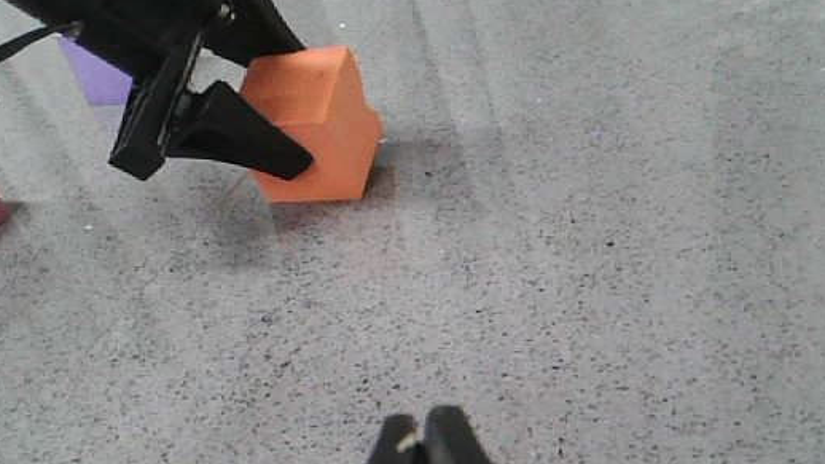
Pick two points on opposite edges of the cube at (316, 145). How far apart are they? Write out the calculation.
True span: about 8.4 cm
Opposite edges: (302, 51), (325, 202)
Span in the image = sqrt((325 - 302)^2 + (202 - 51)^2) = 153 px
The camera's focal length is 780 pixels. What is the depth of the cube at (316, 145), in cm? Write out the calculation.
Depth = focal length * true span / span in the image = 780 * 8.4 / 153 = 42.8 cm
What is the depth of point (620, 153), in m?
0.417
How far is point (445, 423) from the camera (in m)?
0.108
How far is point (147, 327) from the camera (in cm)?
39.2
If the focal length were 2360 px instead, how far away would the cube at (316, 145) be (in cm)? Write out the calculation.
Depth = focal length * true span / span in the image = 2360 * 8.4 / 153 = 129.6 cm
